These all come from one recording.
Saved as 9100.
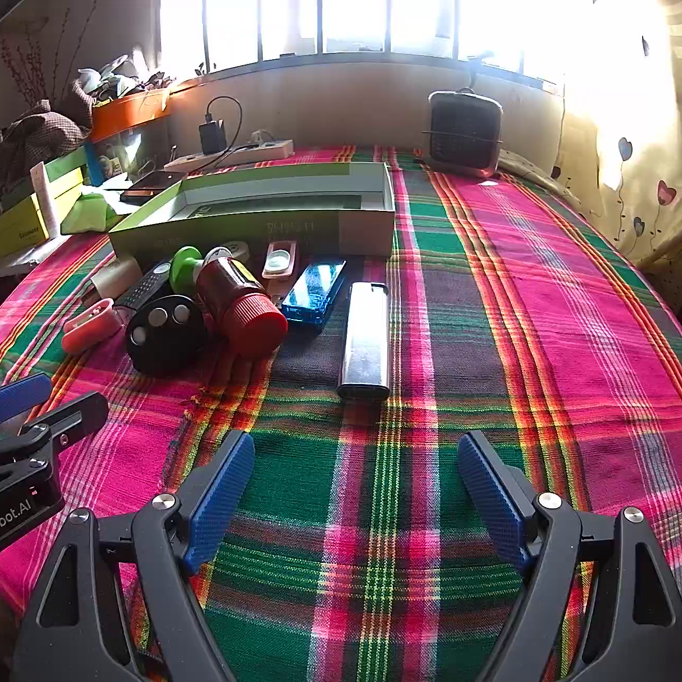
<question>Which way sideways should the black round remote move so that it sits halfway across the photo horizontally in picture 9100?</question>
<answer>right</answer>
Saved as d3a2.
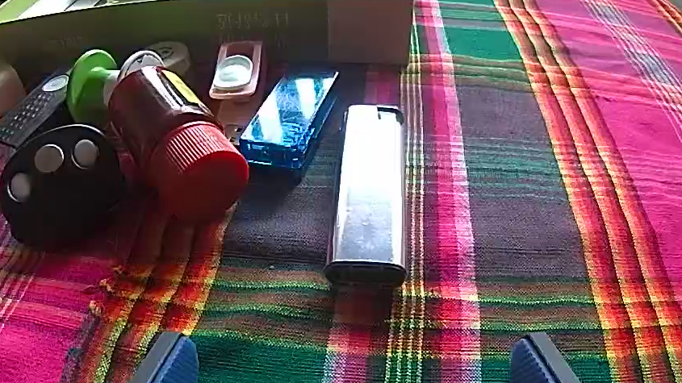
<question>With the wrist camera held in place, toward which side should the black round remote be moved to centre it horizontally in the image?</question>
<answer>right</answer>
